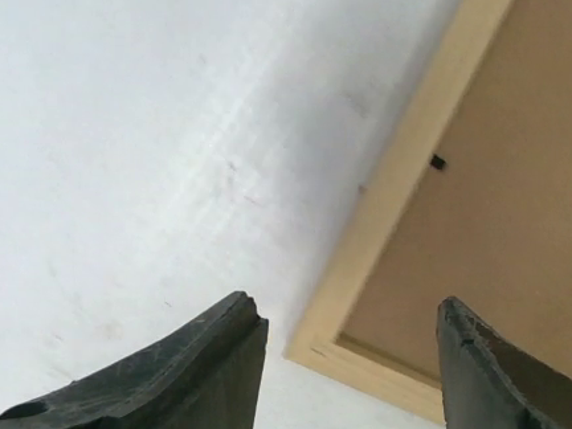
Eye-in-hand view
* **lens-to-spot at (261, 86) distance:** 0.219m
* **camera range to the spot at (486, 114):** 0.208m
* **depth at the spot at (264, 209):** 0.232m
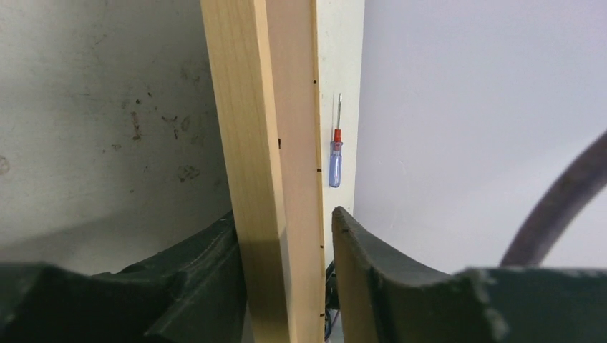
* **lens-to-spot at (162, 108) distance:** 0.178m
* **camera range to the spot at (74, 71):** 0.131m
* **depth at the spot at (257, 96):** 0.083m
